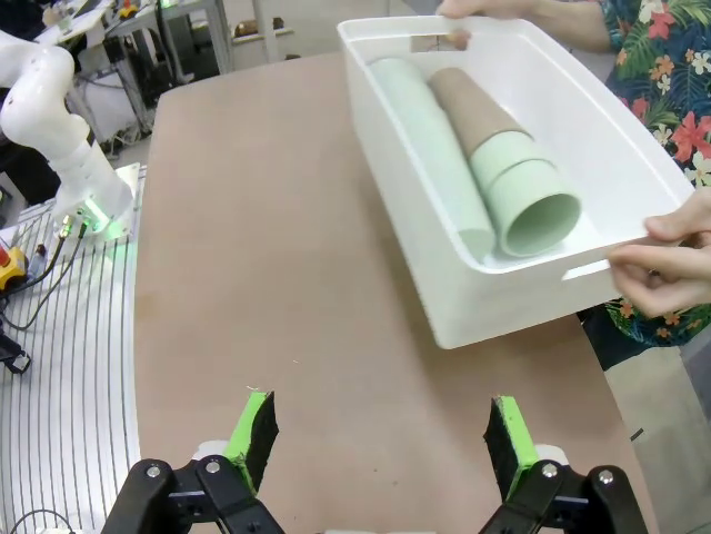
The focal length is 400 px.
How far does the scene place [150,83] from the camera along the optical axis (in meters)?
2.193

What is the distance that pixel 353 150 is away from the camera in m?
0.674

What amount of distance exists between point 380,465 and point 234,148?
0.586 metres

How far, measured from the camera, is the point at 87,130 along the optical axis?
25.66 inches

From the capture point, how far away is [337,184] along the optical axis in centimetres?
63.3

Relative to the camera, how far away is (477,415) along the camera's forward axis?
1.429ft

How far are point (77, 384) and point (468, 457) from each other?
0.677m

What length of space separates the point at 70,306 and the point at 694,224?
3.160 feet

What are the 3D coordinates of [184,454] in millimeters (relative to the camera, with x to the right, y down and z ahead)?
(-205, 209, 420)

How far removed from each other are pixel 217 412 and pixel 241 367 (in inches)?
2.52

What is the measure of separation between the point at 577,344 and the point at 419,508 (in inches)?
11.53

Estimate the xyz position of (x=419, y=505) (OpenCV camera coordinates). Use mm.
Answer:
(70, 245, 386)

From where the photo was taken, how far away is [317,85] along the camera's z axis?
794 millimetres

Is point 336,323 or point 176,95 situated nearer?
point 336,323

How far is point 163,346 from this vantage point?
19.41 inches

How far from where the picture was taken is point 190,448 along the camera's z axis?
424 millimetres

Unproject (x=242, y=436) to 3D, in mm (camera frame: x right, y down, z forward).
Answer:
(-32, 44, 103)

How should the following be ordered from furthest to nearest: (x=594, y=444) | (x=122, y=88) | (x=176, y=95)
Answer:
(x=122, y=88), (x=176, y=95), (x=594, y=444)

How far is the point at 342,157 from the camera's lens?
667 mm

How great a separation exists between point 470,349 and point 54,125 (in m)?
0.788

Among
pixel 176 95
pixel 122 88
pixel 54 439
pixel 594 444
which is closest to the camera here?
pixel 594 444

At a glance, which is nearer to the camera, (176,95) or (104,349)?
(104,349)

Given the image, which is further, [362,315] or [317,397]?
[362,315]
